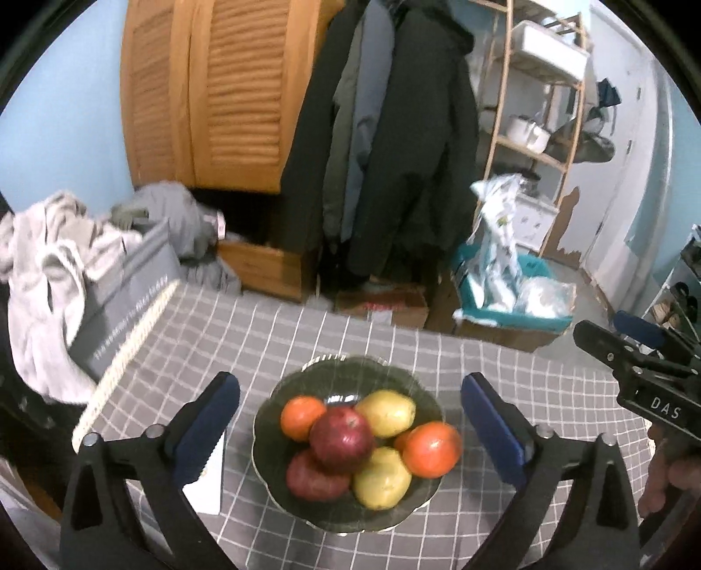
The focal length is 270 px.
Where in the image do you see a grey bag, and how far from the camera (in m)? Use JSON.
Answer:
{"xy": [127, 307], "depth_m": 0.376}

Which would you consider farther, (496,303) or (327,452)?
(496,303)

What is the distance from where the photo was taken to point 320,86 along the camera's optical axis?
46.4 centimetres

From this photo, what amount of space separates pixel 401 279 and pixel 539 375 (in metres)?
0.619

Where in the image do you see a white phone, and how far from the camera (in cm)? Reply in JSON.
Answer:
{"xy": [209, 482], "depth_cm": 24.7}

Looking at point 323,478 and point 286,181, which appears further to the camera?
point 286,181

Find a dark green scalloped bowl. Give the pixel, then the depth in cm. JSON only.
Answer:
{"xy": [281, 404], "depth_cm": 33.1}

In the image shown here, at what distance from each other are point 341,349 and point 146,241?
41.6 centimetres

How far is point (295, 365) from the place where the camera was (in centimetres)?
41.0

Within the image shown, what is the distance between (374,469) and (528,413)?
12.03 inches

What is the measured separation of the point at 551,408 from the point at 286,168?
77.8cm

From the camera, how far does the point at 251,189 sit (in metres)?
0.711

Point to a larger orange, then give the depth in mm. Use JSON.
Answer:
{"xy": [432, 443], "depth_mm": 238}

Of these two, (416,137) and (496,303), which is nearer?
(416,137)

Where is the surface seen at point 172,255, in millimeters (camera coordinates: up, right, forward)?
(85, -372, 476)

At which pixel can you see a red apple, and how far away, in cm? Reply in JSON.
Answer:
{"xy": [341, 437], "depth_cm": 24.1}

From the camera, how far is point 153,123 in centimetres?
58.1

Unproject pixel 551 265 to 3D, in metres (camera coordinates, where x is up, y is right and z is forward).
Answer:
(0.211, 1.421, 1.483)

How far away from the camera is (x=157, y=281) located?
443mm

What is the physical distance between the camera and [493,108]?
0.595 meters

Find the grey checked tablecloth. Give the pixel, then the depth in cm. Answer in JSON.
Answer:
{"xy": [272, 333], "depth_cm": 43.8}

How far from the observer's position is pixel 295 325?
450 millimetres

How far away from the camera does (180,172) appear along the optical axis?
2.279 feet
